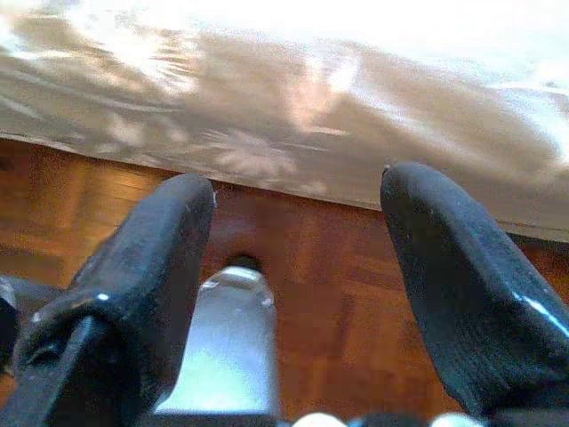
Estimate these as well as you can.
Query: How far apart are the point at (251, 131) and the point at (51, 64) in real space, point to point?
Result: Measured in 3D, the distance from the point at (251, 131) to the point at (51, 64) is 161 mm.
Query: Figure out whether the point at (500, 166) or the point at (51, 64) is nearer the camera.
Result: The nearer to the camera, of the point at (51, 64) and the point at (500, 166), is the point at (51, 64).
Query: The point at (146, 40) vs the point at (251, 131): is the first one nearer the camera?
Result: yes
